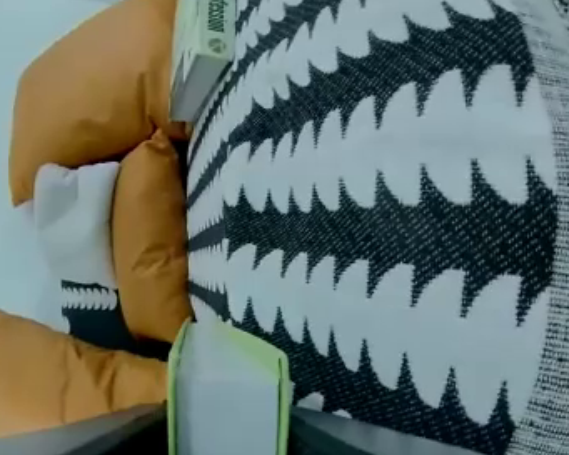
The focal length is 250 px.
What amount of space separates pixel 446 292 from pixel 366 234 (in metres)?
0.04

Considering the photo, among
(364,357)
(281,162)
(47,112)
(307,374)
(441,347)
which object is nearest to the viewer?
(441,347)

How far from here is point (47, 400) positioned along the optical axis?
213 millimetres

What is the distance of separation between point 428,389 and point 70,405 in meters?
0.44

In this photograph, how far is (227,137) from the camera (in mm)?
203

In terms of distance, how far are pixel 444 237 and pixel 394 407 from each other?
0.209 feet

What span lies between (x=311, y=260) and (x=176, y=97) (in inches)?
10.82

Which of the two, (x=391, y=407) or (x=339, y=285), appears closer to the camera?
(x=391, y=407)

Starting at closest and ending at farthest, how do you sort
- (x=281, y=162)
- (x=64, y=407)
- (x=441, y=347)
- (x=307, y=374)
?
1. (x=441, y=347)
2. (x=307, y=374)
3. (x=281, y=162)
4. (x=64, y=407)

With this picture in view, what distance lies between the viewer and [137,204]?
354 mm

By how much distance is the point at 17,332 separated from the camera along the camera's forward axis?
0.27 meters

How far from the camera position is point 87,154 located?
37.1 centimetres

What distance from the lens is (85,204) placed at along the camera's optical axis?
0.35 meters

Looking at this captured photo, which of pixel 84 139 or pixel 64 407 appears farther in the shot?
pixel 84 139

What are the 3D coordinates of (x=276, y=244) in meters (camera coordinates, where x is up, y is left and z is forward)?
(-0.009, 0.004, 0.142)

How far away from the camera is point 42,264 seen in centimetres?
41.4

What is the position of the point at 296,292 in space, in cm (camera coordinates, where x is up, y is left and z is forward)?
(-3.3, -0.7, 12.7)

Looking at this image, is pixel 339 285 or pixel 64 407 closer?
pixel 339 285

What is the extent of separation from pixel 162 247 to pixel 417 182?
0.36m

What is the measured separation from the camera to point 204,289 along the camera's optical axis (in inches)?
10.69

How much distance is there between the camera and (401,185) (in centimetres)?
9.3

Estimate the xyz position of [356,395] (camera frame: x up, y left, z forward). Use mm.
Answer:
(-70, -35, 94)

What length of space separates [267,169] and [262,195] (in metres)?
0.02
